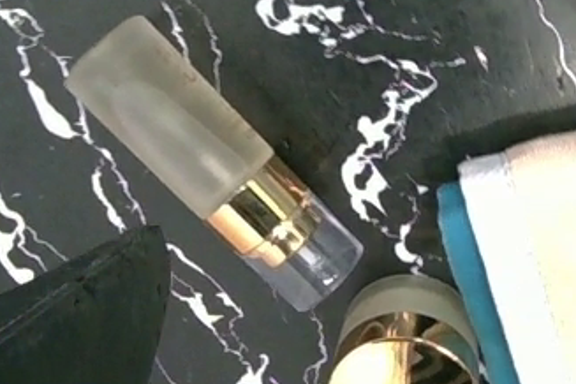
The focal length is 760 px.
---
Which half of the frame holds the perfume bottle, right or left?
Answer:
left
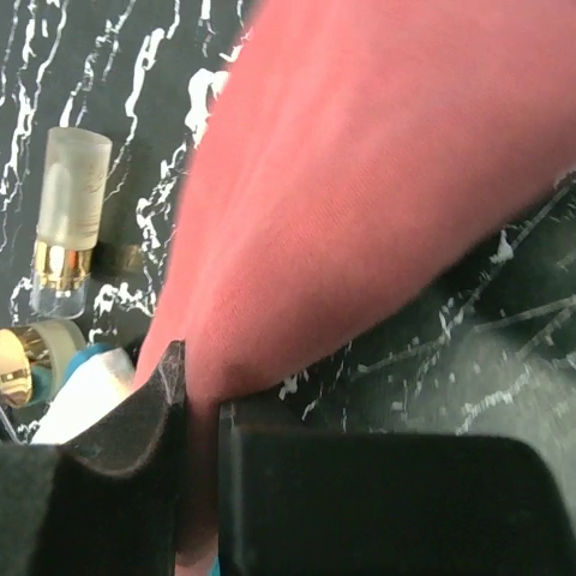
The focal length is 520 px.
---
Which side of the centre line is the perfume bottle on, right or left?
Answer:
left
